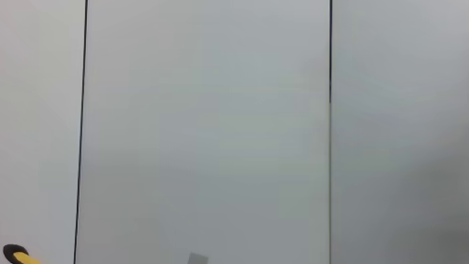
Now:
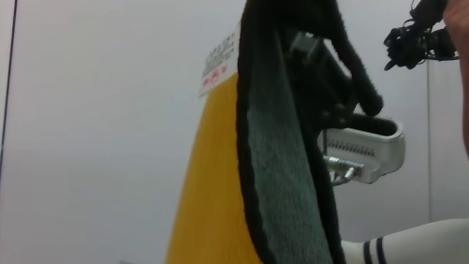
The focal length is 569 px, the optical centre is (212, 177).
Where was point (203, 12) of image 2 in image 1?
[263, 10]
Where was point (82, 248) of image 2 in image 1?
[155, 240]
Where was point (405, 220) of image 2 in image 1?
out of view
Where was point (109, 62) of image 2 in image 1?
[174, 63]
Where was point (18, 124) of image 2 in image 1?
[93, 125]
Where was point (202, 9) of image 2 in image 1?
[262, 7]
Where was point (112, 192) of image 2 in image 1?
[181, 187]
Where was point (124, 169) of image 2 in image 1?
[192, 166]
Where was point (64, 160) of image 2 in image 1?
[136, 158]
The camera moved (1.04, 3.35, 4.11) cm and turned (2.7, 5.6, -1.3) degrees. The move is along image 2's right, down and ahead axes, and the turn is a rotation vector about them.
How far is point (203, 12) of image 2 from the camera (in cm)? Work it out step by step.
Match in image 1: (263, 10)
Lens distortion: small
Without the rotation = (263, 10) rotated by (-2.7, -5.6, 1.3) degrees = (210, 40)
Disparity in y = 40 − 12 = 28 px
Pixels from centre = 40 − 177 = -137 px
Depth = (focal length × move down − pixels from centre × move ahead) ÷ disparity = (569 × 3.35 − (-137) × 4.11) ÷ 28 = (1906.15 − (-563.07)) ÷ 28 = 2469.22 ÷ 28 = 88.2 cm
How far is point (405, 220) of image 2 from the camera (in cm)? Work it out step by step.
Match in image 1: out of view, so can't triangulate
Depth by eye ≈ 144.7 cm
